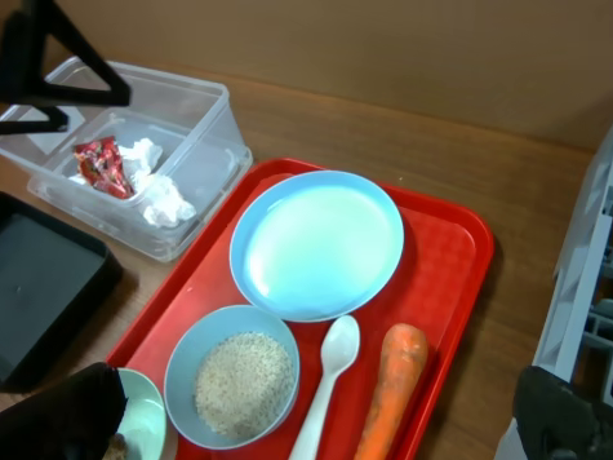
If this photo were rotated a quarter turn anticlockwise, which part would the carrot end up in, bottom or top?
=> Top
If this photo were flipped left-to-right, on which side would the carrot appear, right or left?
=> Left
